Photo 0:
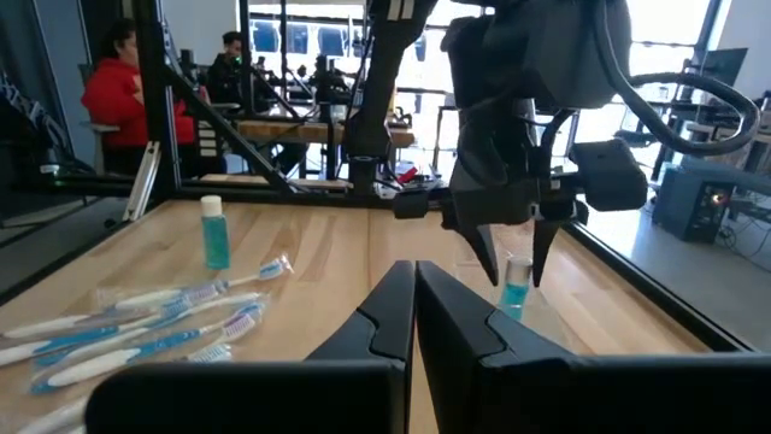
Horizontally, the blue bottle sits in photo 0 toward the left.
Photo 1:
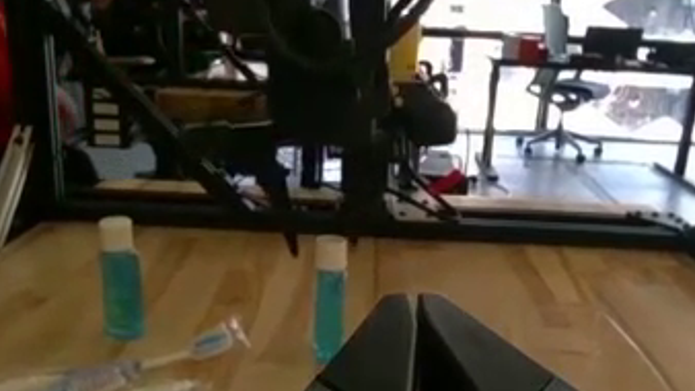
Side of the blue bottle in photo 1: left.
